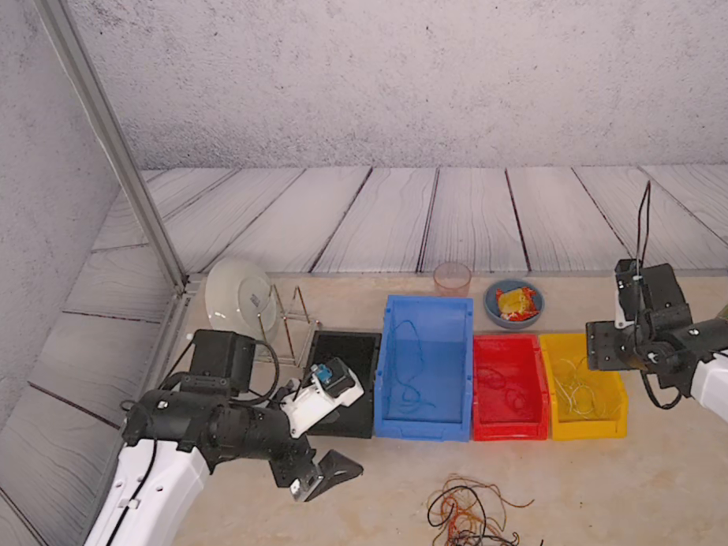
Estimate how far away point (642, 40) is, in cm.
91.0
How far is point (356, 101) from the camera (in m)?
0.991
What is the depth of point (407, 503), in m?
0.929
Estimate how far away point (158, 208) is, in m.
1.143
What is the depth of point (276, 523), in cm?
89.8
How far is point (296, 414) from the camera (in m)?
0.662
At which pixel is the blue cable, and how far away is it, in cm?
(420, 345), 110.9 cm
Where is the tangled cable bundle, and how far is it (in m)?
(467, 515), 0.882 m
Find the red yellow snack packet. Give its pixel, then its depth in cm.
(517, 304), 113.3 cm
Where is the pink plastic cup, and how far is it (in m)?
(455, 280), 1.153 m
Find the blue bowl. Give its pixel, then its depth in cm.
(505, 285), 116.2 cm
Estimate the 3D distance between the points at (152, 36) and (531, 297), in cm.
77.1
